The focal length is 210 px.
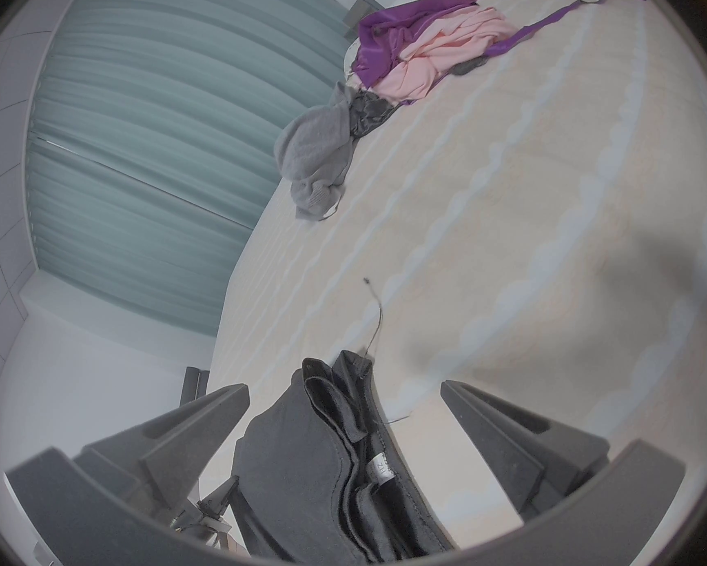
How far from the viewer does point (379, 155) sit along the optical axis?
0.276 metres

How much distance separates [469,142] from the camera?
0.155 m

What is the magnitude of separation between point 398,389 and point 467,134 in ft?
0.734

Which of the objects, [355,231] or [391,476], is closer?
[391,476]

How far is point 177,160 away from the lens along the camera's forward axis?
3.407 ft

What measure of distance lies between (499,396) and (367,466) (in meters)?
0.098

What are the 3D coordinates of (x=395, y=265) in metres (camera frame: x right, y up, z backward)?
(0.036, 0.015, -0.183)

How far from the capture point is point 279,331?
33.3 centimetres

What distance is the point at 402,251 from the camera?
18.1 cm

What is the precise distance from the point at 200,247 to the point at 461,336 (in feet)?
6.497

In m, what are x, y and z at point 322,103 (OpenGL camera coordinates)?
(-0.182, 1.150, -1.093)

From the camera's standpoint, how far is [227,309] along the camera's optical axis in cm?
97.6

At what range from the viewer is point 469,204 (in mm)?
142

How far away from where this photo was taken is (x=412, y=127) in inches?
9.23

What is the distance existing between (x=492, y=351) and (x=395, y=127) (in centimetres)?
31.4

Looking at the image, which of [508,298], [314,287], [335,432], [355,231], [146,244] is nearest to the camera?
[508,298]

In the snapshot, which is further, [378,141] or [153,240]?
[153,240]

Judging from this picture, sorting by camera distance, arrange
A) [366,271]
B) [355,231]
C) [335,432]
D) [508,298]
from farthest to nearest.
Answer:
[355,231] > [366,271] > [335,432] > [508,298]

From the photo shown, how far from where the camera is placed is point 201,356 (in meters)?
2.040

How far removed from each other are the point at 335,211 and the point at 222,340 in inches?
32.09

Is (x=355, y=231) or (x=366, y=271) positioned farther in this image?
(x=355, y=231)

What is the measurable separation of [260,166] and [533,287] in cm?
160.5

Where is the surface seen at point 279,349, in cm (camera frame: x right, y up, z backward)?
(-11.5, -10.4, -31.1)
